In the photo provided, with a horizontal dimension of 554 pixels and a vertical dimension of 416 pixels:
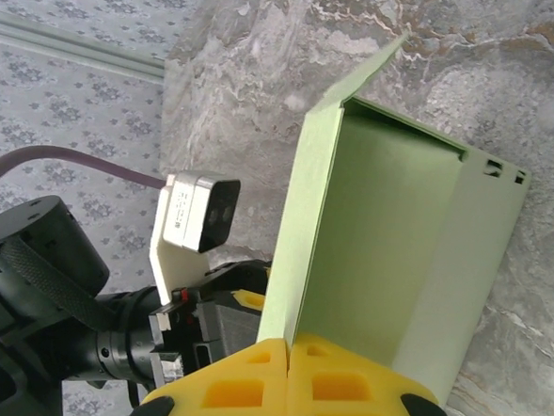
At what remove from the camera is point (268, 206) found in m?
0.340

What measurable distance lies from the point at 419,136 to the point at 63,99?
74.1 cm

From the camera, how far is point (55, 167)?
2.160 ft

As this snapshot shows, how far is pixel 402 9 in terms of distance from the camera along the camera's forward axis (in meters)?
0.224

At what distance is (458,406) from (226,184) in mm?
163

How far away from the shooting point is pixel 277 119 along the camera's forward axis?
341 mm

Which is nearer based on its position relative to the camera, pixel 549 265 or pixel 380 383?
pixel 380 383

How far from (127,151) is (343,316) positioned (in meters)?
0.705

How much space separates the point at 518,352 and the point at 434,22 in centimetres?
17.4

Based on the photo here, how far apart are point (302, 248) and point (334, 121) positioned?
0.030 meters

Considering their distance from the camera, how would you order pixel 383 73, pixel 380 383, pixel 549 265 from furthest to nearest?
pixel 383 73 → pixel 549 265 → pixel 380 383

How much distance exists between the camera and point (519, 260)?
156 mm

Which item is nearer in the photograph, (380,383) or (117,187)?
(380,383)

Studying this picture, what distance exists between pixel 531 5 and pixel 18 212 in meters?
0.289

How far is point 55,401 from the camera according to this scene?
0.723 feet

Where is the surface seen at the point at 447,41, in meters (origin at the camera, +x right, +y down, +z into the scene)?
(0.091, -0.089, 0.196)

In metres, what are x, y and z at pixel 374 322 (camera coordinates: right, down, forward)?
(0.033, 0.038, 0.122)

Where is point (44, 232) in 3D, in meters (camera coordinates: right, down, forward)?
(-0.126, 0.014, 0.199)

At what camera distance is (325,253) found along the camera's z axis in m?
0.106

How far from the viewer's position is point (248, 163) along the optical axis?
14.97 inches

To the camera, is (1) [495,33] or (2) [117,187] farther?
(2) [117,187]

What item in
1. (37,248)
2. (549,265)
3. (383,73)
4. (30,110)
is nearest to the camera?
(549,265)

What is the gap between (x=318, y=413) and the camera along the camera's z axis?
0.191 ft
